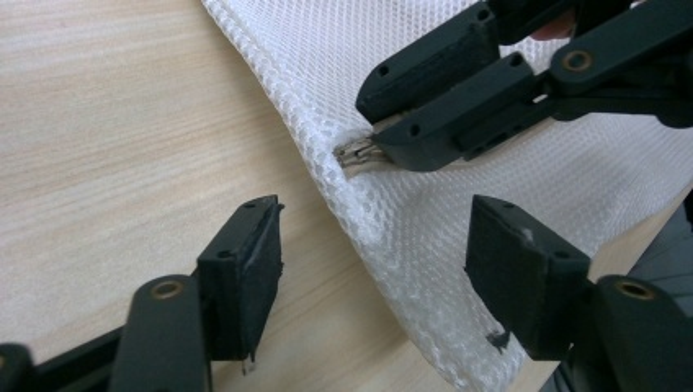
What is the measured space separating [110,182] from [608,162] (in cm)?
23.0

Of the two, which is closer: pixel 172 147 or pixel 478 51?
pixel 478 51

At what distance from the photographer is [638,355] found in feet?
0.155

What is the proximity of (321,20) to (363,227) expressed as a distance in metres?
0.116

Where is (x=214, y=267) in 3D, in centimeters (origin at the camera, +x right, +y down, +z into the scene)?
(-2.5, 1.3, 6.6)

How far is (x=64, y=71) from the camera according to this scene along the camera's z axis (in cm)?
12.2

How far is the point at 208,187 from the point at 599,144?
0.655ft

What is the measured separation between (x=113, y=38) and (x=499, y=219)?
149 millimetres

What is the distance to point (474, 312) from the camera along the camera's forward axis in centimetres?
12.2

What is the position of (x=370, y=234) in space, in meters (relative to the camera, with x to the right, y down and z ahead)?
(0.007, 0.012, 0.110)

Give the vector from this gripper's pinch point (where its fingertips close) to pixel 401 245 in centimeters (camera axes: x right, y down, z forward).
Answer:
(1.1, 1.1, 2.0)

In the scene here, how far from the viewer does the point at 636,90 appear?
7.5cm

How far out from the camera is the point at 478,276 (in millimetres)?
91

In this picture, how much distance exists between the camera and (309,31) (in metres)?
0.167

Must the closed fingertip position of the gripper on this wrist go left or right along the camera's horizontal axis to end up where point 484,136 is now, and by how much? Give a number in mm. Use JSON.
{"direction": "right", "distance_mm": 24}

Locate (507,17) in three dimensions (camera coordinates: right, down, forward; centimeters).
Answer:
(4.2, -4.7, 9.1)

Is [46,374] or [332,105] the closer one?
[46,374]

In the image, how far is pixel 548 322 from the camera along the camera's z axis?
66 millimetres

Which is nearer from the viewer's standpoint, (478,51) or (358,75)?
(478,51)

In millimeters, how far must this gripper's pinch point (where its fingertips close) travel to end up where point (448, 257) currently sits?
40

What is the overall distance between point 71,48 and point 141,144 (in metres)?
0.045

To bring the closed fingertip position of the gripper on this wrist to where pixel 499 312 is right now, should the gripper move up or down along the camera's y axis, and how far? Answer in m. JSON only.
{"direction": "down", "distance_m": 0.019}

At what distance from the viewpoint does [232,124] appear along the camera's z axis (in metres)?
0.138

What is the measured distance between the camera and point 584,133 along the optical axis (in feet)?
0.629

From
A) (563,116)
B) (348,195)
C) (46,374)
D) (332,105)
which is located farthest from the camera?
(332,105)

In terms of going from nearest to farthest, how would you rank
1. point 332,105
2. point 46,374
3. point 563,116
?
1. point 46,374
2. point 563,116
3. point 332,105
